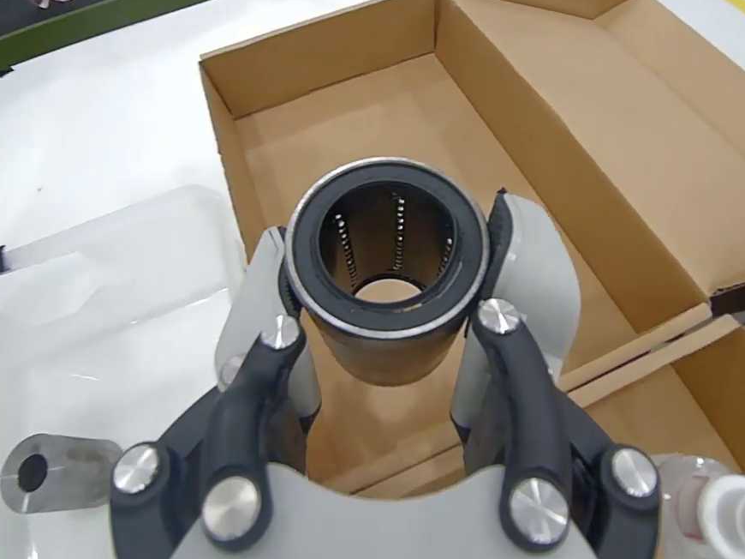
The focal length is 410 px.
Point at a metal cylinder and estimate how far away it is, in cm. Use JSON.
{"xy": [55, 474], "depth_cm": 19.8}
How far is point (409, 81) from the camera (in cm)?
38.4
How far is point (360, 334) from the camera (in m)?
0.094
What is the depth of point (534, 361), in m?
0.080
